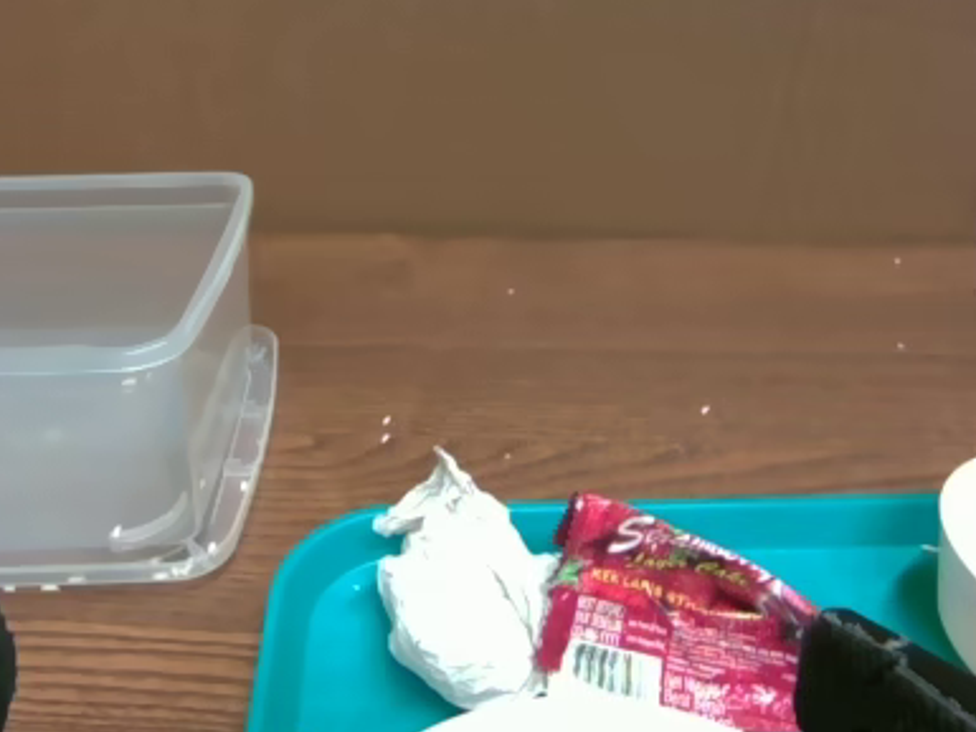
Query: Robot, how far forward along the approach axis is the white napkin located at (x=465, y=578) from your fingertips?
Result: 0.140 m
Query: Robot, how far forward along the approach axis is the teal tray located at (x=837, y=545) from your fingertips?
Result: 0.189 m
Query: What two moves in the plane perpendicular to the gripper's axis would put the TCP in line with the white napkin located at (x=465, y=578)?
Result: right: 0.019 m and down: 0.115 m
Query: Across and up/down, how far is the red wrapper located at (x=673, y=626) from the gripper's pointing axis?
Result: right: 0.086 m and down: 0.125 m
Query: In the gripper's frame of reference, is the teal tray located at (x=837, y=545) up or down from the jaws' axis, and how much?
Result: down: 0.142 m
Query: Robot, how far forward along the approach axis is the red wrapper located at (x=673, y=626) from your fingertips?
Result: 0.129 m
